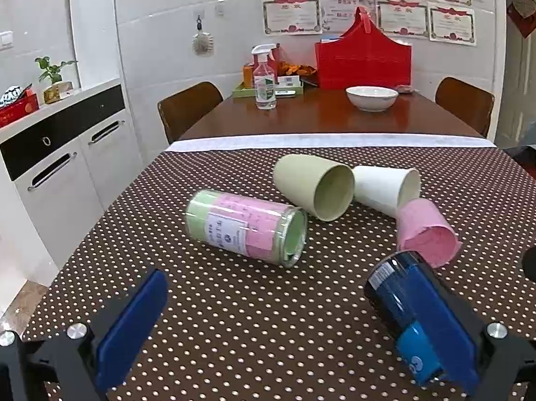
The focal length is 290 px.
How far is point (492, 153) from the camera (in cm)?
55.4
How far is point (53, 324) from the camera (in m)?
0.231
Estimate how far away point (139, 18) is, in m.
1.247
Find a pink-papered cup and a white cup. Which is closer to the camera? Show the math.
Pink-papered cup: at (425, 232), depth ≈ 28.3 cm
White cup: at (386, 189), depth ≈ 36.1 cm
Compare the depths: 28.3 < 36.1
Closer to the camera: pink-papered cup
